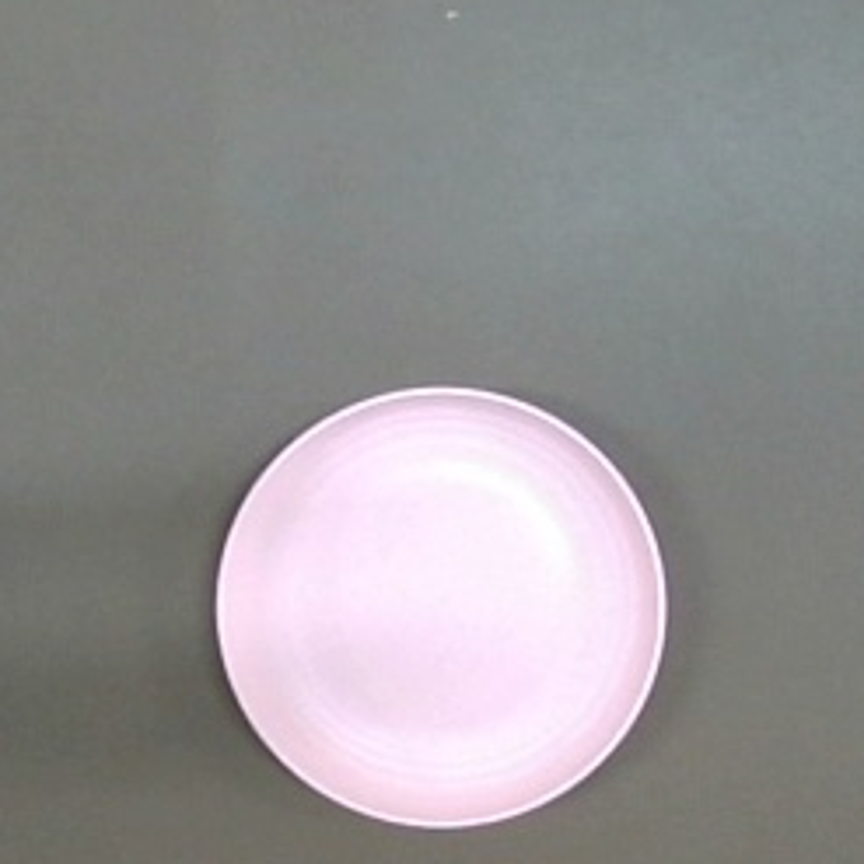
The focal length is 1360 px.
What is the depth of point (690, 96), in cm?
59.6
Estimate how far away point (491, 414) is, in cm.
59.3
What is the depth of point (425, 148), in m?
0.598
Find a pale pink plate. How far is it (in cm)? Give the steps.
Position in the image: (442, 606)
Opposite edges: (215, 606), (666, 606)
Size in pixels = 666 − 215 = 451 px
True size ≈ 19.8 cm
Distance = focal length × true size ÷ size in pixels = 1360 × 19.8 ÷ 451 = 59.7 cm
